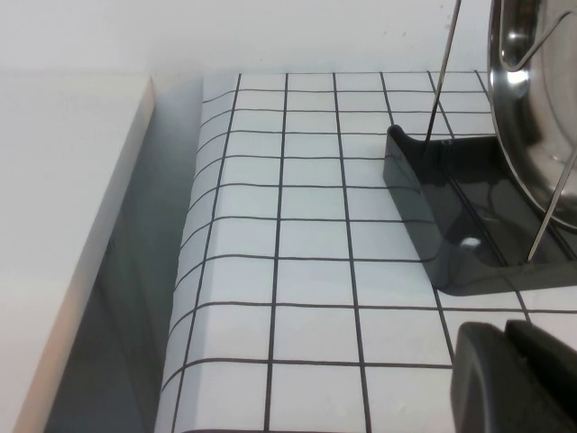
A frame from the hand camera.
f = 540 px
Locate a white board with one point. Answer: (63, 207)
